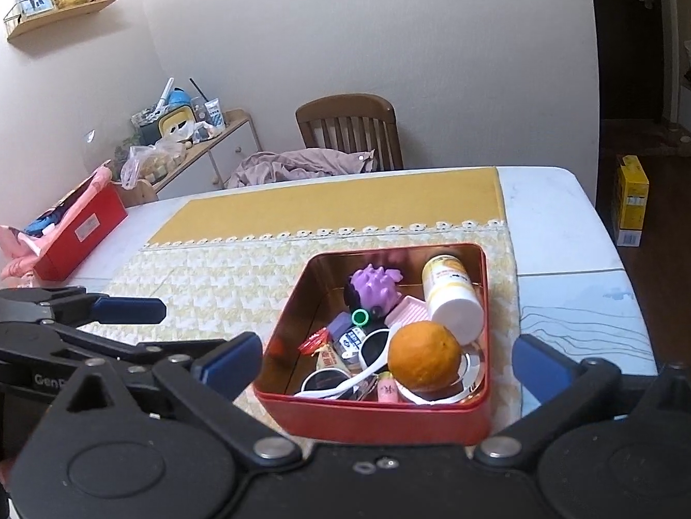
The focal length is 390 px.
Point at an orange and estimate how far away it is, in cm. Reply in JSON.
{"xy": [424, 355], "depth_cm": 25.1}
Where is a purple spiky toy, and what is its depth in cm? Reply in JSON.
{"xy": [375, 285], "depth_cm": 36.7}
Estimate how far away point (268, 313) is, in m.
0.442
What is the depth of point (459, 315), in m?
0.293
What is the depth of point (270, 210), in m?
0.669
